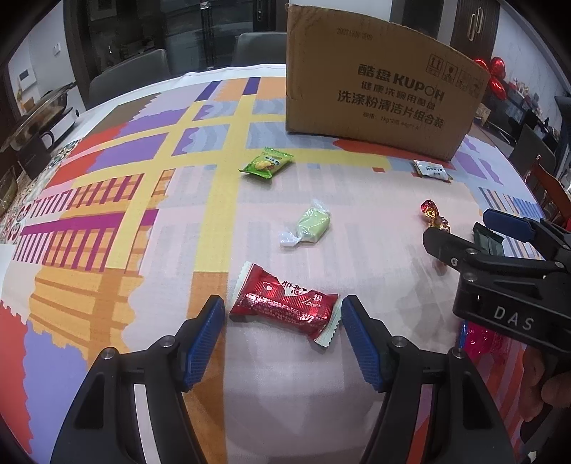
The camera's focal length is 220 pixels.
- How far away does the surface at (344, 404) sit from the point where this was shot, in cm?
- 9.7 centimetres
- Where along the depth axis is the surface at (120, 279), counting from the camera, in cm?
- 13.5 centimetres
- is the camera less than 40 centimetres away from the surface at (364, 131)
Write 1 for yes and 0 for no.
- 1
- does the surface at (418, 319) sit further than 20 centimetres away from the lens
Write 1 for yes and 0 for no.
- 0
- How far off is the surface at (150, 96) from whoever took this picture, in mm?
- 373 millimetres
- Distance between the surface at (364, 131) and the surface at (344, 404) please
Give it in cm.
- 25.8 centimetres
